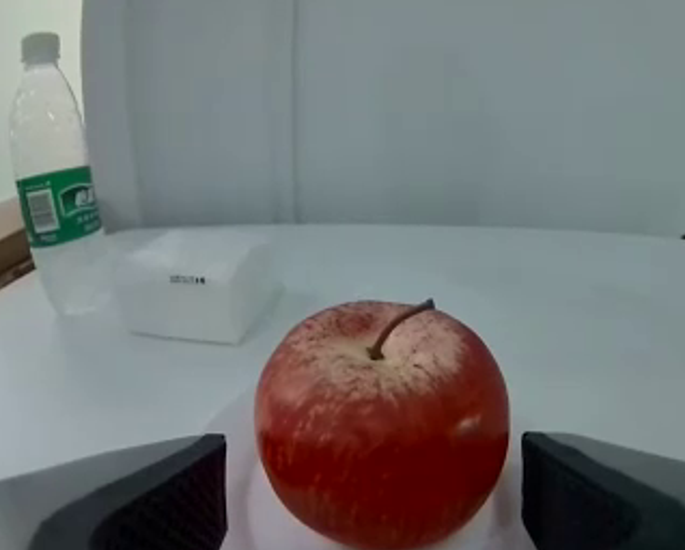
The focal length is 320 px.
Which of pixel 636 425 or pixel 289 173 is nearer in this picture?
pixel 636 425

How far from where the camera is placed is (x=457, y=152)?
54.2 cm

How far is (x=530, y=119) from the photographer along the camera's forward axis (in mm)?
517

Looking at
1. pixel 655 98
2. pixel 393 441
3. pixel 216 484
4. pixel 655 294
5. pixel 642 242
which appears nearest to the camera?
pixel 393 441

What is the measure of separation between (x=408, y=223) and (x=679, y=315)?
0.446m

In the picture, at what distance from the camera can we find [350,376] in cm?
8.9

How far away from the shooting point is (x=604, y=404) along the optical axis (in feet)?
0.464

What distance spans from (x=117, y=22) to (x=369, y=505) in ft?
2.331

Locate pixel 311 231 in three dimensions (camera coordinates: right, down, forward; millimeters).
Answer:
(-45, -62, 465)

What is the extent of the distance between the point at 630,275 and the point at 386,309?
38.1 cm

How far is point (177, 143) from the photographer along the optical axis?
0.525m

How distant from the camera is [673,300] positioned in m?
0.241

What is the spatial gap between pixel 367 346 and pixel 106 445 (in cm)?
14.3

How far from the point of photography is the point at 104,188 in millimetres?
522

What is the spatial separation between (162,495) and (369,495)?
0.053 metres

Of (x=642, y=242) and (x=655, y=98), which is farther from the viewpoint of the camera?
(x=655, y=98)

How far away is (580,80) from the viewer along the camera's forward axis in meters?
0.485

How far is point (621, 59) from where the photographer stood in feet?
1.523

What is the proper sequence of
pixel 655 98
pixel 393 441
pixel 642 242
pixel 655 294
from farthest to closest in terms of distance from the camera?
pixel 655 98
pixel 642 242
pixel 655 294
pixel 393 441

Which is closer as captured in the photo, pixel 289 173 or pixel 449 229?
pixel 449 229

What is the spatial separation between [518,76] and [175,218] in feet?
2.228

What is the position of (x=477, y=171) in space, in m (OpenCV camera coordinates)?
(0.245, -0.193, 0.554)

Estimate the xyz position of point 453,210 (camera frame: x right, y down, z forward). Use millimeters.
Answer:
(207, -123, 582)
